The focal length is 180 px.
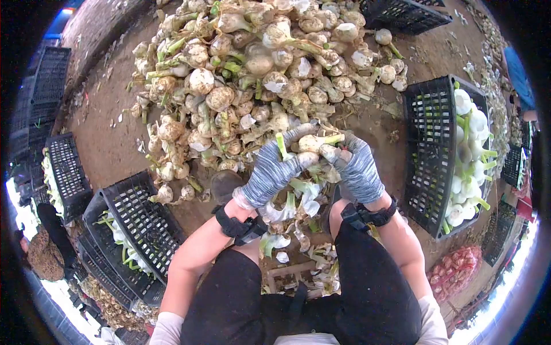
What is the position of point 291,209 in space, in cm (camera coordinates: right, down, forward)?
(4.8, 10.2, 51.4)

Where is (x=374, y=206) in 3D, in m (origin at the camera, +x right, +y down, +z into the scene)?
(0.174, 0.055, 0.269)

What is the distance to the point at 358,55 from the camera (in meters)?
0.301

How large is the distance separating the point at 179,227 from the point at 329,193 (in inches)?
20.96

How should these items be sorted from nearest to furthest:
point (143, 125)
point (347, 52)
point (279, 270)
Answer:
point (347, 52) → point (143, 125) → point (279, 270)

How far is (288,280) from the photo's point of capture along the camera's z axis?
0.610 meters

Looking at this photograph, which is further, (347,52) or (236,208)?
(347,52)

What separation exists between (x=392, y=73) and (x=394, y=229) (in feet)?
1.377

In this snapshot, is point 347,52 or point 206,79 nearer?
point 206,79

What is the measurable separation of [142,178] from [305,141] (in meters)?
0.556

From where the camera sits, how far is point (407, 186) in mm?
475

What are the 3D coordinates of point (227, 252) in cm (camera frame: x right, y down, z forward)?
(-10.0, 16.1, 33.4)

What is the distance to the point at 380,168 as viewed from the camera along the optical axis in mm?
508

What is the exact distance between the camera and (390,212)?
254 millimetres

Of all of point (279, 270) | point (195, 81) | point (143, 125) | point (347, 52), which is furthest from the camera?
point (279, 270)

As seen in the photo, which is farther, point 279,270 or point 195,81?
point 279,270

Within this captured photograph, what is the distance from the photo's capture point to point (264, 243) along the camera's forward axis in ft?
1.618

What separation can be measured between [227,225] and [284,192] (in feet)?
0.885

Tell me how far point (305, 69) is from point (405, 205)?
540 millimetres

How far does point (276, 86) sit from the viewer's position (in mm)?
308

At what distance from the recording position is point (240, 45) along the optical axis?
0.282 metres

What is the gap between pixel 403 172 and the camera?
479 mm

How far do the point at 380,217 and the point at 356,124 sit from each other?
0.307m
